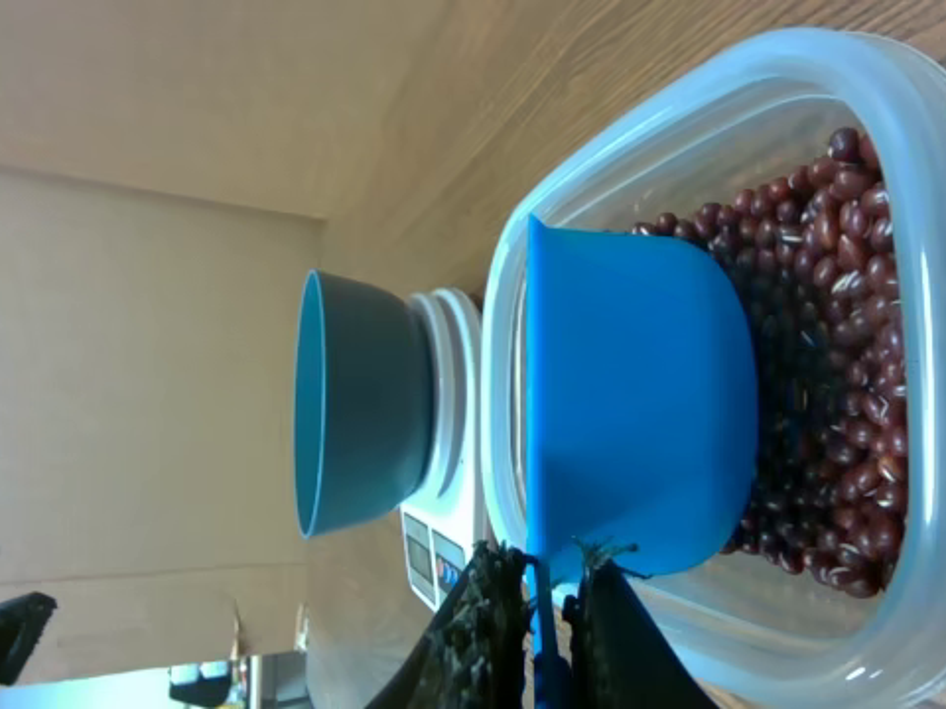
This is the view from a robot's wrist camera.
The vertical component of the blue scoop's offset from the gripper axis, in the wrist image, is 1.9cm up.
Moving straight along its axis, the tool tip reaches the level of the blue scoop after 3.0cm.
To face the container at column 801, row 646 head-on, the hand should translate 4.0cm right and 1.7cm down.
